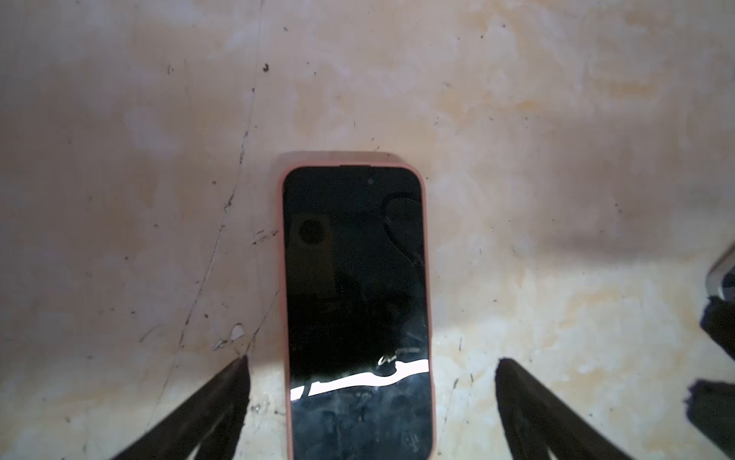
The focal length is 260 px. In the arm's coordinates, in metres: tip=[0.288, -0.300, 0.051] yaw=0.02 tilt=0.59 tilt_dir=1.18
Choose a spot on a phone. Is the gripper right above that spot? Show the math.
Phone: pixel (354, 279)
Where the gripper would land: (352, 342)
Error right in the picture ~ 0.002 m
Error up in the picture ~ 0.029 m
Picture right, in the arm's axes = (cos(yaw), sin(yaw)) = (cos(0.02), sin(0.02)) = (1.000, 0.020)
Picture up, in the arm's axes = (-sin(yaw), cos(yaw)) = (-0.020, 1.000)
Move = error right * picture right + error up * picture up = 0.002 * (1.000, 0.020) + 0.029 * (-0.020, 1.000) = (0.001, 0.029) m
Goal = tip + move = (0.288, -0.300) + (0.001, 0.029) = (0.289, -0.271) m
Distance to move = sqrt(0.001**2 + 0.029**2) = 0.029 m
Lined up (within 0.02 m)? 0.029 >= 0.02, so no
